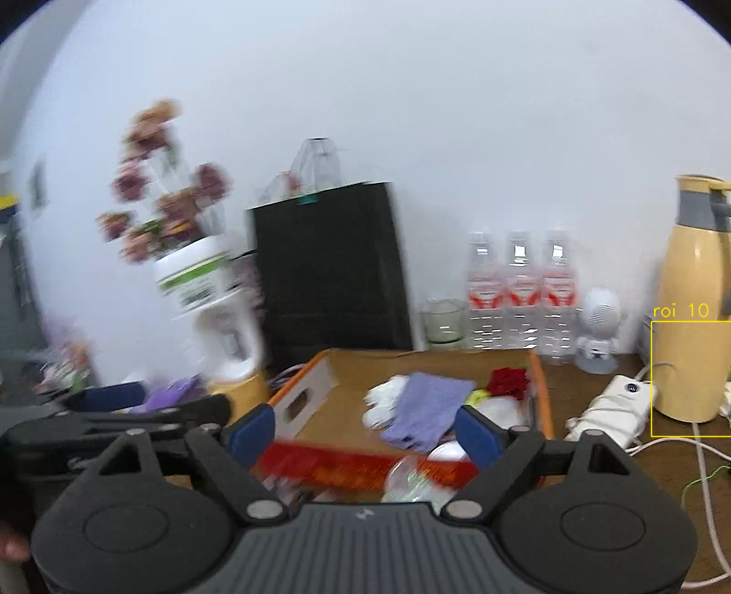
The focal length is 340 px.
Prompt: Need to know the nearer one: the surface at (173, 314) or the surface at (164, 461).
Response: The closer one is the surface at (164, 461).

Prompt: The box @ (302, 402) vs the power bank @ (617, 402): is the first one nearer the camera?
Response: No.

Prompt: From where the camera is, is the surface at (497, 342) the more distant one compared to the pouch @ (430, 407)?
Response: Yes.

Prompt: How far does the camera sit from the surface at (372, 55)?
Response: Estimated at 455 mm.

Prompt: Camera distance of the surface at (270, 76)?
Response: About 528 mm.

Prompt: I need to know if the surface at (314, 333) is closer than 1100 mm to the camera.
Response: Yes.

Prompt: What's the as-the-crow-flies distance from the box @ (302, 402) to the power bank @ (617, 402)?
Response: Roughly 426 mm in a straight line.

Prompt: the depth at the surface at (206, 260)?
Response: 412 mm, roughly.

